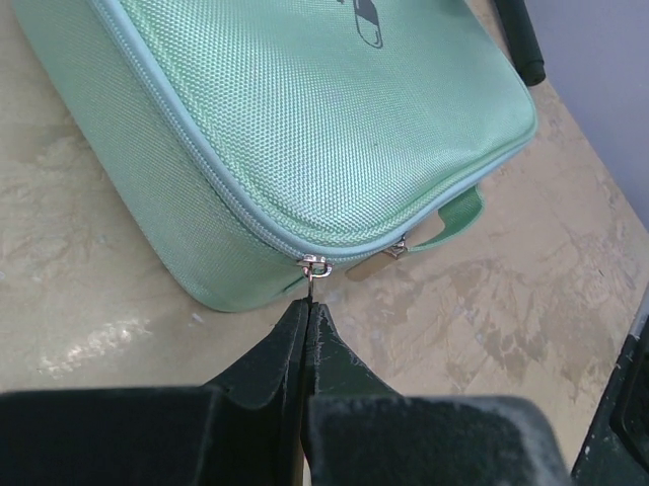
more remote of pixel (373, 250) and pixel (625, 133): pixel (625, 133)
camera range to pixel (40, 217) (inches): 6.9
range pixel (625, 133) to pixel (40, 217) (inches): 27.2
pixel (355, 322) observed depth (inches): 9.6
